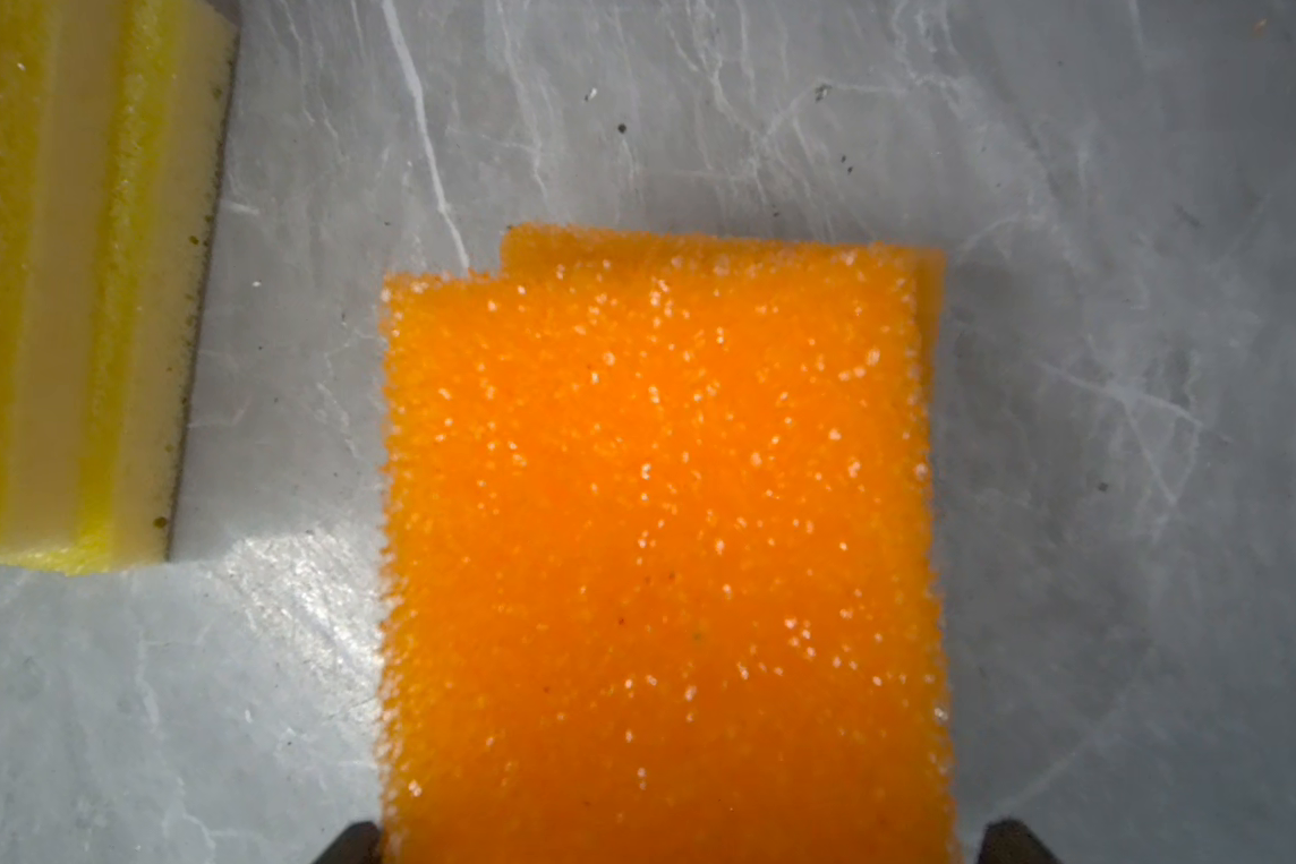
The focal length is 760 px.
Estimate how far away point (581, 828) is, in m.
0.089
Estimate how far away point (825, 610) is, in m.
0.092
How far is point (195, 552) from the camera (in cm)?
16.9
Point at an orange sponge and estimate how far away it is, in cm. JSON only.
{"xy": [665, 686], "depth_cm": 9.1}
